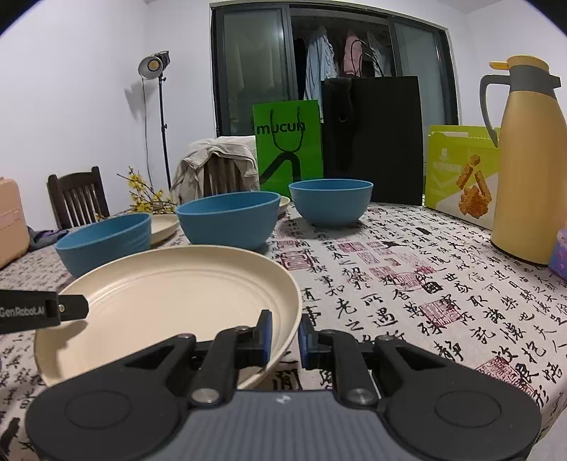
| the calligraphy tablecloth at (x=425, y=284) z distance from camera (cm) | 25.2 |
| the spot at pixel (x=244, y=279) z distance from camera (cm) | 20.5 |
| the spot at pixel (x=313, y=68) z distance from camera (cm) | 233.5 |
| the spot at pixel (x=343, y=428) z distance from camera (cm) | 4.5 |
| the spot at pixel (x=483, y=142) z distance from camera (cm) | 36.5 |
